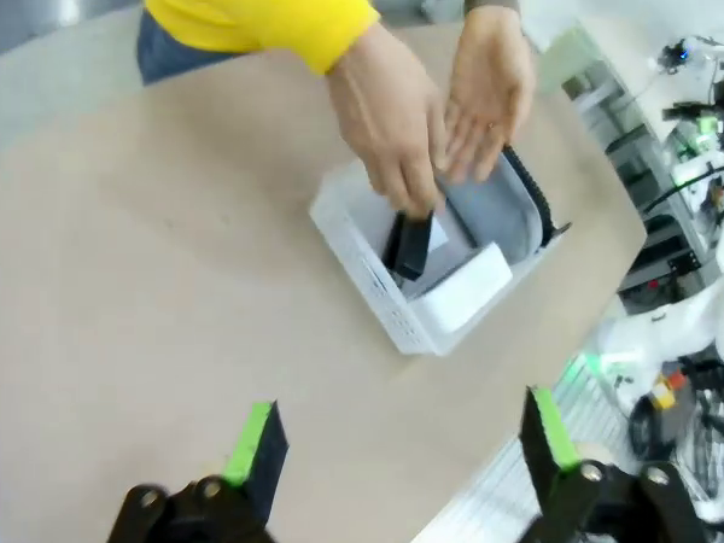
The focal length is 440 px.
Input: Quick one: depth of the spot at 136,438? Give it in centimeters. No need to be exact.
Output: 33 centimeters
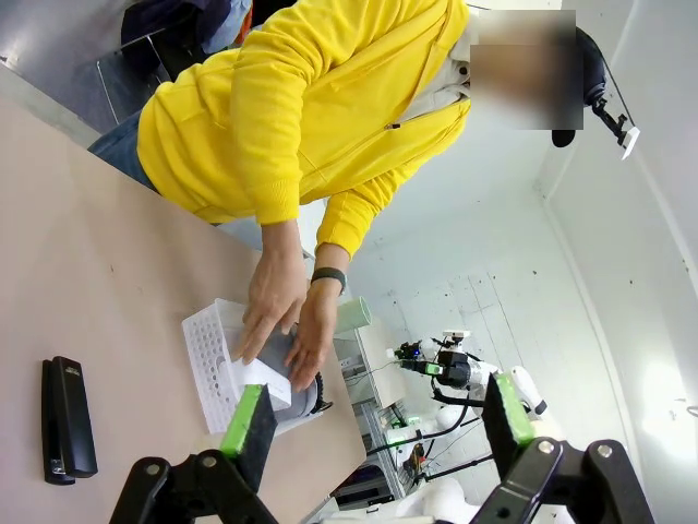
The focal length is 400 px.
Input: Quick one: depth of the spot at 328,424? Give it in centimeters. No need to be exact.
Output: 95 centimeters
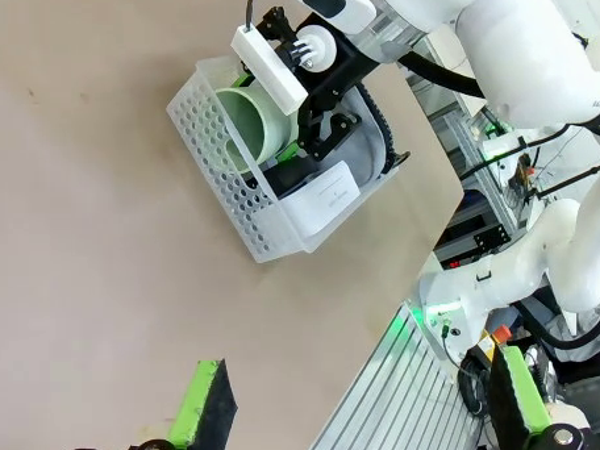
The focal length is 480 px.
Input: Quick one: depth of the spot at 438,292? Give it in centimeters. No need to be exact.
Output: 100 centimeters
